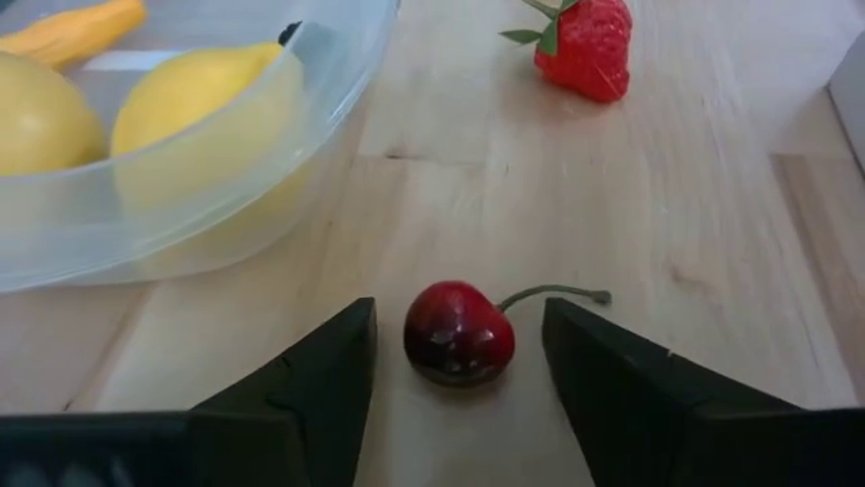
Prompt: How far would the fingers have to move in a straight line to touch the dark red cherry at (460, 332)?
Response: 15mm

